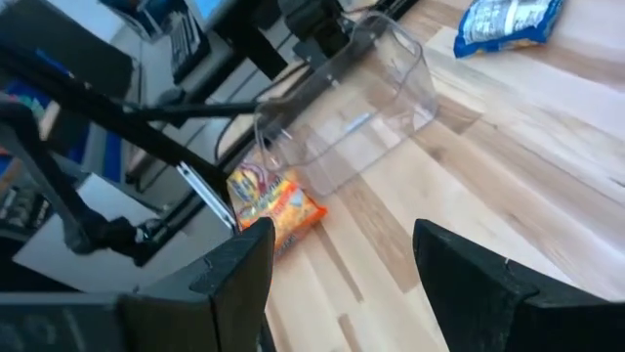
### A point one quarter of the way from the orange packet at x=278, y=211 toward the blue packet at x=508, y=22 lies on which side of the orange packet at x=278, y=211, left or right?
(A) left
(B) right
(B) right

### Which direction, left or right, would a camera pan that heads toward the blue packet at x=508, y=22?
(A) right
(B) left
(A) right

